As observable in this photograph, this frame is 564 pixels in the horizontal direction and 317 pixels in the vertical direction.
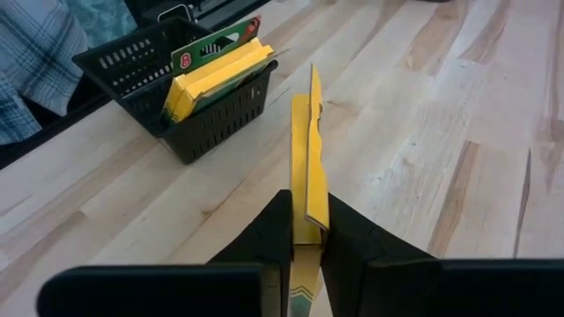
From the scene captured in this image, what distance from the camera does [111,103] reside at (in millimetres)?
297

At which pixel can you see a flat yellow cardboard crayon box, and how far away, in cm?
(307, 158), 9.9 cm

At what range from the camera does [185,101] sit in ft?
0.575

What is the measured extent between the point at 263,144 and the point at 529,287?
0.216 m

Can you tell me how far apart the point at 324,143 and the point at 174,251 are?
0.462 feet

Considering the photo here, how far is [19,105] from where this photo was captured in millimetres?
708

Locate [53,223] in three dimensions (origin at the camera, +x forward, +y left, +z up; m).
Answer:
(0.205, 0.164, -0.046)

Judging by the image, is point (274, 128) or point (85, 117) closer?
point (274, 128)

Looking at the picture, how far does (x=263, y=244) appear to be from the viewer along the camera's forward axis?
2.62 inches

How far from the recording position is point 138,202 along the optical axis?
0.697ft

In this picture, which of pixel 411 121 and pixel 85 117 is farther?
pixel 85 117

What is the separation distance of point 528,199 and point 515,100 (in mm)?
117

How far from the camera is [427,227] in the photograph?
0.614ft

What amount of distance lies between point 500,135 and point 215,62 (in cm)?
23.5

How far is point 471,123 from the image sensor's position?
249 mm

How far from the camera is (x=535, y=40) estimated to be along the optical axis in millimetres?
333

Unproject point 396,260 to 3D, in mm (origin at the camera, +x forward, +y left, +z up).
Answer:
(60, -24, -21)

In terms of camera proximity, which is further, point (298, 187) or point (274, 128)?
point (274, 128)
